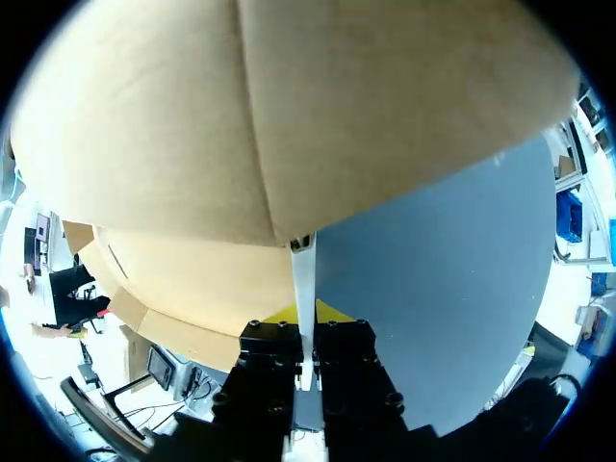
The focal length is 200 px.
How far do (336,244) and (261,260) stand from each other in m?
0.132

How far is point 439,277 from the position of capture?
0.198 meters

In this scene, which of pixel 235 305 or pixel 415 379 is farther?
pixel 415 379

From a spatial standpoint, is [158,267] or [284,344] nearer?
[284,344]

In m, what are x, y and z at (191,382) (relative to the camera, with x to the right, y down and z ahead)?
(-0.705, 0.898, 0.792)

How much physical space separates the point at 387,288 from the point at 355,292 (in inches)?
1.43

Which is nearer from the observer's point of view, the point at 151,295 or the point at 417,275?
the point at 151,295

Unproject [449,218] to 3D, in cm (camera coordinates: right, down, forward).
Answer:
(16.9, -1.6, 20.4)

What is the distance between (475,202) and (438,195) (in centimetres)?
6.3

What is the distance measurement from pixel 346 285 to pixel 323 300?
31mm

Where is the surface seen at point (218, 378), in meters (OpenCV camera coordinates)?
(-0.139, 0.226, 0.226)

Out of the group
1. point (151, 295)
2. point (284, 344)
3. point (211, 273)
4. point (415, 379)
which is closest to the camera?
point (284, 344)

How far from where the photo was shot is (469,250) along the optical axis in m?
0.194

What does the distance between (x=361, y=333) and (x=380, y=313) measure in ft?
0.495

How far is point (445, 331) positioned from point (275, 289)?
222 mm

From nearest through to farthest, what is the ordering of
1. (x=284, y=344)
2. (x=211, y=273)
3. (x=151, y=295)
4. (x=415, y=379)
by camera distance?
(x=284, y=344)
(x=211, y=273)
(x=151, y=295)
(x=415, y=379)

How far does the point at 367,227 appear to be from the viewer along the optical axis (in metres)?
0.219

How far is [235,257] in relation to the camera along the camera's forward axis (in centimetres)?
10.3

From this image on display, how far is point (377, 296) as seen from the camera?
20.9 centimetres

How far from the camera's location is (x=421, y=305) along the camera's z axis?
0.199m

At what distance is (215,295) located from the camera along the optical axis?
125 mm

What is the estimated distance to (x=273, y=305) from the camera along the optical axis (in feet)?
0.400

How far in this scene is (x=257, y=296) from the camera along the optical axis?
119mm
